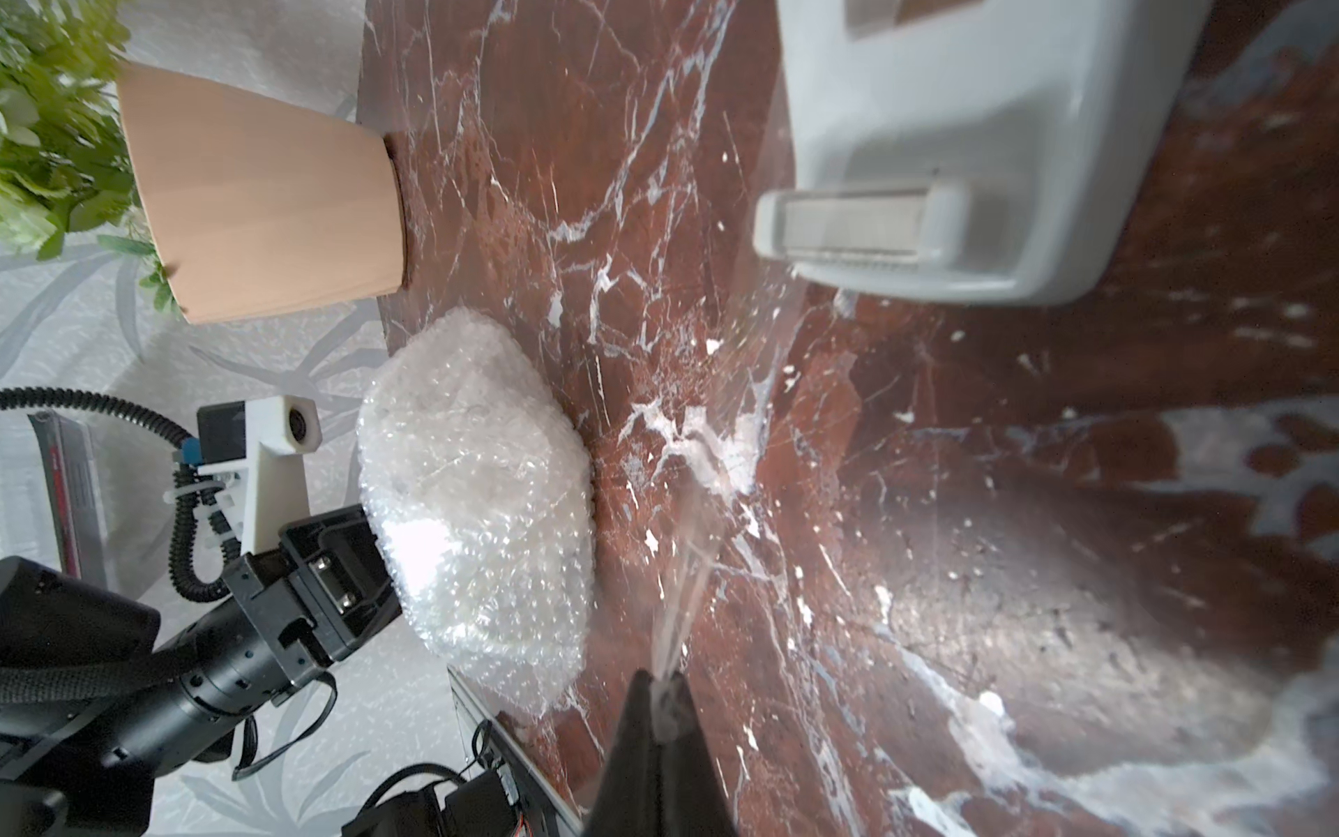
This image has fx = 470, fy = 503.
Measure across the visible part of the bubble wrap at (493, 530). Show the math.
Physical span ≈ 19.3 cm
Edges: (421, 332), (555, 698)
Apparent span = √((555 − 421)² + (698 − 332)²) = 390 px
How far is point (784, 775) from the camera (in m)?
0.173
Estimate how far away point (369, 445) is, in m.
0.199
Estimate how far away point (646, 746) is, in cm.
7.3
